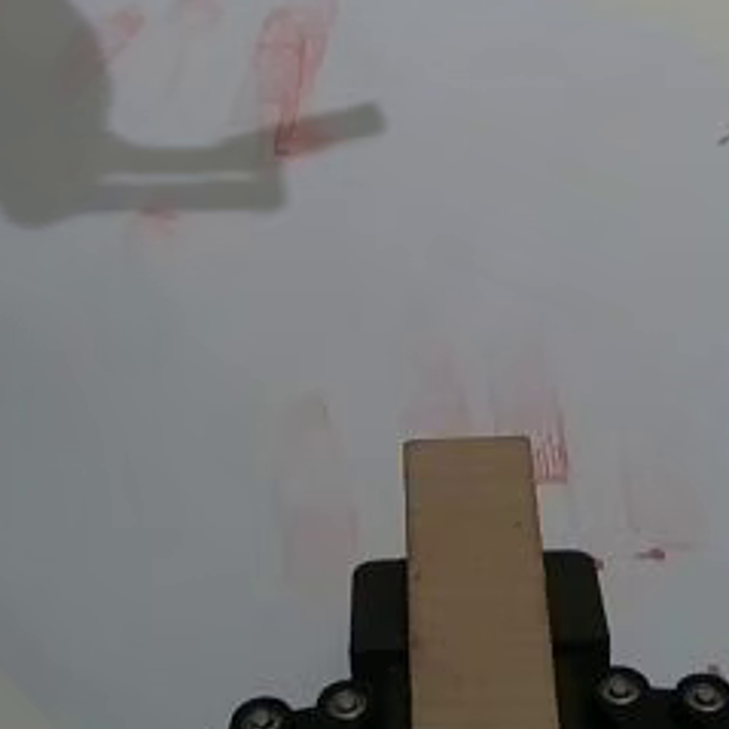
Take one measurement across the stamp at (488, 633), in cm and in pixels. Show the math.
Actual size ≈ 1.7 cm
Edges: (410, 637), (550, 630)
Size in the image = sqrt((550 - 410)^2 + (637 - 630)^2) = 140 px
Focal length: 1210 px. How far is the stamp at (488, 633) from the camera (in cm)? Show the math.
Distance from the camera = focal length * actual size / size in the image = 1210 * 1.7 / 140 = 14.7 cm
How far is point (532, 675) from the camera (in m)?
0.145
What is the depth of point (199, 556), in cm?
20.6
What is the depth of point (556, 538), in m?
0.209
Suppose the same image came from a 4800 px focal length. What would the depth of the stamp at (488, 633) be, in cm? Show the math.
Distance from the camera = focal length * actual size / size in the image = 4800 * 1.7 / 140 = 58.3 cm
